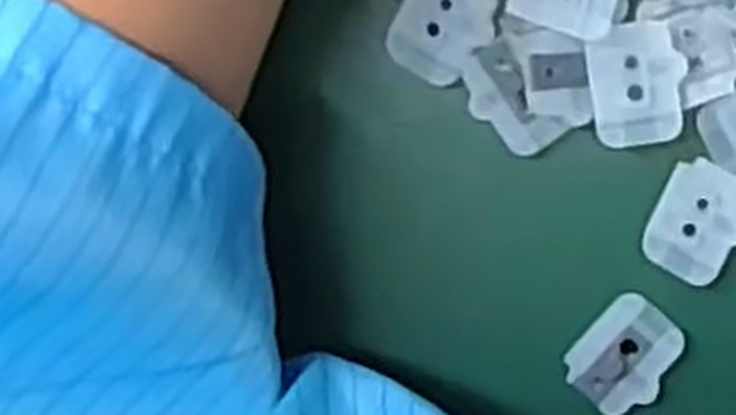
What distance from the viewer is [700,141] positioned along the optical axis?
23.8 cm

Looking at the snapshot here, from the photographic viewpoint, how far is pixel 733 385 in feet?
0.805

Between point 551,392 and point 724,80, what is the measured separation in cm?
6.7

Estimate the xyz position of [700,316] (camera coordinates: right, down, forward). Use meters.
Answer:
(0.062, 0.021, 0.245)

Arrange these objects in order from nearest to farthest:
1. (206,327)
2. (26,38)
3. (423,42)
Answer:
(26,38) < (206,327) < (423,42)

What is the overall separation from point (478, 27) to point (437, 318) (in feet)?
0.186

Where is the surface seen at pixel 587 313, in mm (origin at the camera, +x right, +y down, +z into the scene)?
(41, 20, 248)

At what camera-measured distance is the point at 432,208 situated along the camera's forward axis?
0.842 ft

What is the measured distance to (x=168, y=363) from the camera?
22.9 centimetres

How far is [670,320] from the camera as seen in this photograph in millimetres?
245

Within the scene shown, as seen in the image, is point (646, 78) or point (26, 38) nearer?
point (26, 38)

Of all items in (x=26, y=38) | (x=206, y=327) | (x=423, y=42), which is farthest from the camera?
(x=423, y=42)

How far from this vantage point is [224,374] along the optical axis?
234 mm

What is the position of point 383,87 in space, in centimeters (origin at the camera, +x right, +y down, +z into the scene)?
(0.3, -2.3, 25.6)

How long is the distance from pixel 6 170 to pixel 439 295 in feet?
0.292

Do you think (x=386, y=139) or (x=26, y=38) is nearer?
(x=26, y=38)

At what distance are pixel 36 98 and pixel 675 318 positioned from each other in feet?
0.389

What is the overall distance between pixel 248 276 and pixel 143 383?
2.5cm

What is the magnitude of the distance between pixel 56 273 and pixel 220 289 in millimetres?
27

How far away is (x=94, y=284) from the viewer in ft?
0.703

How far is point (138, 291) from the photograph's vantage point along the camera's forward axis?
218 millimetres

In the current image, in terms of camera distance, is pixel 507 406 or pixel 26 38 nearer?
pixel 26 38

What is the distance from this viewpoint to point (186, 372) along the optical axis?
0.761 ft
